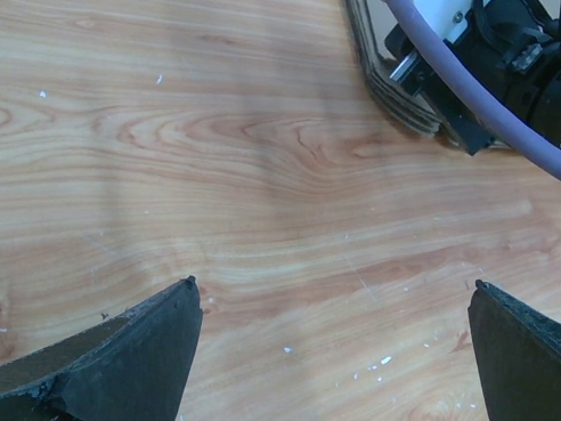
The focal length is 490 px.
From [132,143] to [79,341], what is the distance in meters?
0.196

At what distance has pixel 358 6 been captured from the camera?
40.2 cm

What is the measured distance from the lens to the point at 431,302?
338 mm

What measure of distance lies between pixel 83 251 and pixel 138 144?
6.8 centimetres

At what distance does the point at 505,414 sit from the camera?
109 mm

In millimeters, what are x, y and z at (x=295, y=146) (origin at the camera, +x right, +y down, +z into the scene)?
(11, -43, 334)

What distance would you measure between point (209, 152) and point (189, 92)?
0.040 metres

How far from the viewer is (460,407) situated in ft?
1.028

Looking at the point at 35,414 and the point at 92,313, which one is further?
the point at 92,313

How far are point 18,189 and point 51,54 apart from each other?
81 millimetres

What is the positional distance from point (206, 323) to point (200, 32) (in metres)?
0.190

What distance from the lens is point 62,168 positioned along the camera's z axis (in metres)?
0.256

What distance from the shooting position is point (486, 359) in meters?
0.125

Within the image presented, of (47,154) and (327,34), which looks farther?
(327,34)

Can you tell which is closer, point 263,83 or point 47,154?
point 47,154

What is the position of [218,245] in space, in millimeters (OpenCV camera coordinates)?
(-33, 20, 278)

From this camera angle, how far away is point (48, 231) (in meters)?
0.241

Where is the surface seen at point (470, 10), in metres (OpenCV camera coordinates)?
(0.098, -0.103, 0.247)

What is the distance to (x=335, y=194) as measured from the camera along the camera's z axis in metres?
0.334

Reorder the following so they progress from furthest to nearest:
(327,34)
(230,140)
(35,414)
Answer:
(327,34) > (230,140) > (35,414)

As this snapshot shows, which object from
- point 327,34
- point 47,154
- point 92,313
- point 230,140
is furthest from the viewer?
point 327,34

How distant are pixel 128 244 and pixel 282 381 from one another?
107 millimetres

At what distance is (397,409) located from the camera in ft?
0.952
